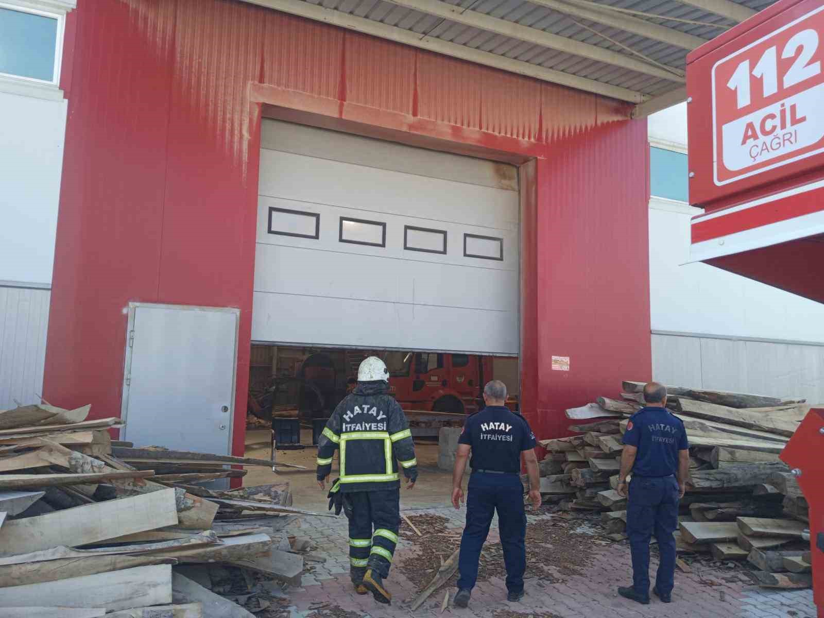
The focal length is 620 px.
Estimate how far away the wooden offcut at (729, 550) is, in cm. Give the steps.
Endpoints: (710, 551), (748, 551)
Physical size ≈ 34.7 cm
Size in pixels = 748 - 710 = 38 px
Distance = focal length * physical size / size in pixels = 620 * 34.7 / 38 = 566.2 cm
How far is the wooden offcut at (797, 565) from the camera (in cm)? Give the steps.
Endpoints: (783, 564), (811, 564)
Physical size ≈ 23.3 cm
Size in pixels = 811 - 783 = 28 px
Distance = focal length * physical size / size in pixels = 620 * 23.3 / 28 = 515.9 cm
